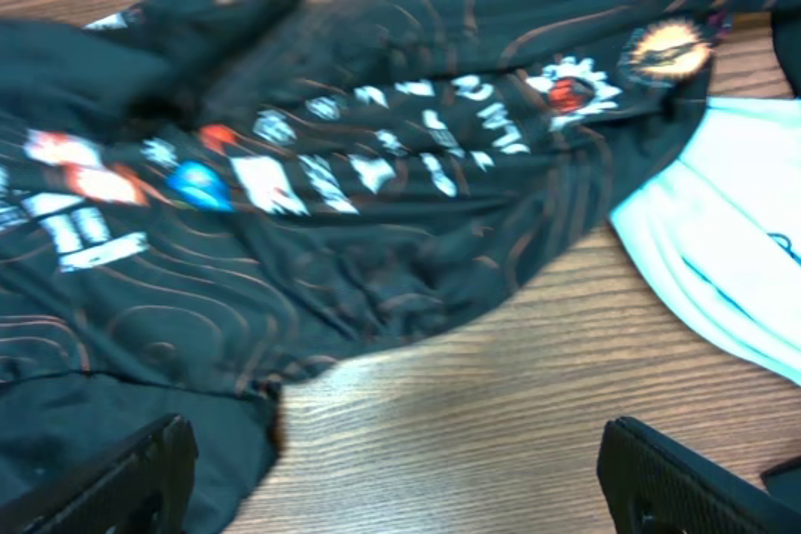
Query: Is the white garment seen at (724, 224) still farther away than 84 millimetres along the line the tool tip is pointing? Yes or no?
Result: yes
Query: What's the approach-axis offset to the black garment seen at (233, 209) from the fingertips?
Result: 20.8 centimetres
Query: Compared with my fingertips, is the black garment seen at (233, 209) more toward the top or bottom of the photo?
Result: top
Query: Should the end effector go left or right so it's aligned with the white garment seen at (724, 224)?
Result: right
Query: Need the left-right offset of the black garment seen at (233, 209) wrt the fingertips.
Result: left by 10.1 centimetres
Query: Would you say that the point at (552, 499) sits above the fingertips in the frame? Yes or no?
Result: no
